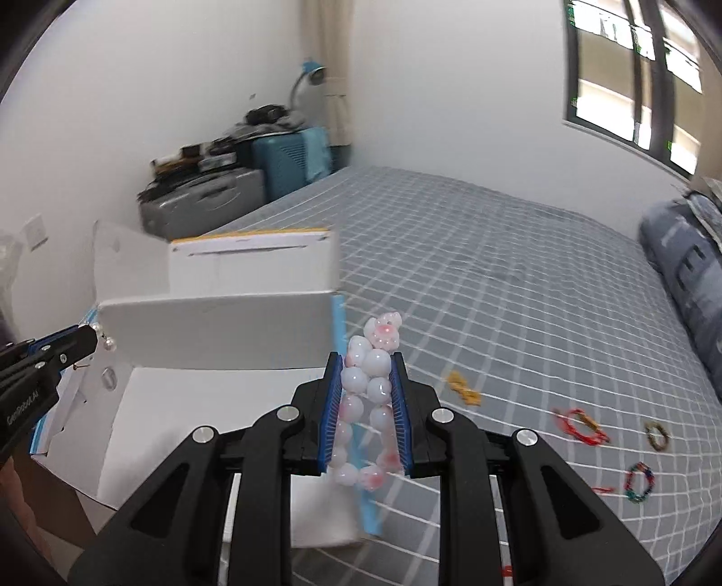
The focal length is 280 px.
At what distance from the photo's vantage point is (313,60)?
0.97 metres

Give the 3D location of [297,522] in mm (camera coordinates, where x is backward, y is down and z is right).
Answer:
(-192, 217, -68)

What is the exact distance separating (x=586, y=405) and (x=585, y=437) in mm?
65

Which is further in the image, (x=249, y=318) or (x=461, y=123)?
(x=461, y=123)

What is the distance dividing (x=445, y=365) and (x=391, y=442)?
287 millimetres

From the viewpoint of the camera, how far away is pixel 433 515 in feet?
0.66

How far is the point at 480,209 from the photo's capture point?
0.92 m

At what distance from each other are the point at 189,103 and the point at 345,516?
1.27m

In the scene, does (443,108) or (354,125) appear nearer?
(443,108)

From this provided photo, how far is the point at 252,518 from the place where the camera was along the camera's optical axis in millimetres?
37

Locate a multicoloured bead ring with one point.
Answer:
[639, 482]

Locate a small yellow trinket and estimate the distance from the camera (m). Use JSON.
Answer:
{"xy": [464, 389], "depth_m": 0.333}

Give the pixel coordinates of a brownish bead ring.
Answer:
(657, 435)

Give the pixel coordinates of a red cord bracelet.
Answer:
(580, 424)

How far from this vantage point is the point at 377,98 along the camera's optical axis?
105.7 centimetres

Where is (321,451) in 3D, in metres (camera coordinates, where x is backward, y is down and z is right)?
(-0.062, 0.040, -0.012)

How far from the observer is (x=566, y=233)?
79.8cm

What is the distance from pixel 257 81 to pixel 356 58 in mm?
477

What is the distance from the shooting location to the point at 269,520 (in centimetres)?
3.7

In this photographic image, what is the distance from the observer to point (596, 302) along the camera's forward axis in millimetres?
532

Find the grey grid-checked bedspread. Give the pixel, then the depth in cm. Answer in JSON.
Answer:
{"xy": [497, 253], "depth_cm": 69.9}

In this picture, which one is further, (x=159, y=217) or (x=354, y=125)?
(x=354, y=125)
